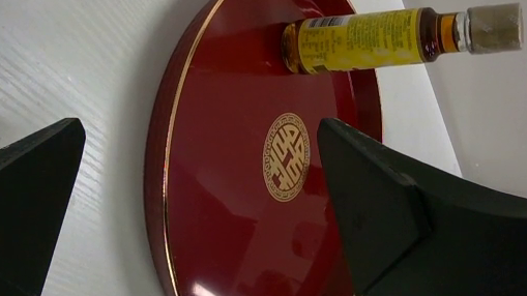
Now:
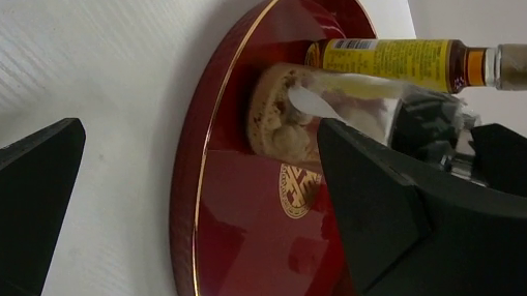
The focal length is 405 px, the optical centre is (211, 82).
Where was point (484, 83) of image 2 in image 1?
[457, 49]
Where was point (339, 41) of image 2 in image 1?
[313, 20]
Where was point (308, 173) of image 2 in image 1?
[294, 155]
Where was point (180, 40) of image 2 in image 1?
[141, 31]
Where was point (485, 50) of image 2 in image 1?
[455, 15]
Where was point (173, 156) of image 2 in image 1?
[144, 146]
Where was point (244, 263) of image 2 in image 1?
[231, 248]
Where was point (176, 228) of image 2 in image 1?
[151, 216]
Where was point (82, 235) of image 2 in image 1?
hidden
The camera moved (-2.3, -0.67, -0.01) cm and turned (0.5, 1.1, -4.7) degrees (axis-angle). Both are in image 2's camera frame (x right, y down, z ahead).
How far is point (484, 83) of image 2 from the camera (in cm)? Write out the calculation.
In image 1: (457, 49)
Lens distortion: small
With the camera's turn undone = (457, 49) rotated by (-0.5, -1.1, 4.7) degrees = (448, 73)
Disparity in x = 448 - 484 = -36 px
Pixels from centre = 448 - 211 = 237 px
Depth = (focal length * move right - pixels from centre * move ahead) / disparity = (405 * (-2.3) - 237 * (-0.01)) / (-36) = (-931.5 - (-2.37)) / (-36) = -929.13 / (-36) = 25.8 cm
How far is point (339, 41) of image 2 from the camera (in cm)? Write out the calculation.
In image 1: (313, 20)
Lens distortion: small
With the camera's turn undone = (313, 20) rotated by (-0.5, -1.1, 4.7) degrees = (309, 32)
Disparity in x = 309 - 339 = -30 px
Pixels from centre = 309 - 211 = 98 px
Depth = (focal length * move right - pixels from centre * move ahead) / disparity = (405 * (-2.3) - 98 * (-0.01)) / (-30) = (-931.5 - (-0.98)) / (-30) = -930.52 / (-30) = 31.0 cm
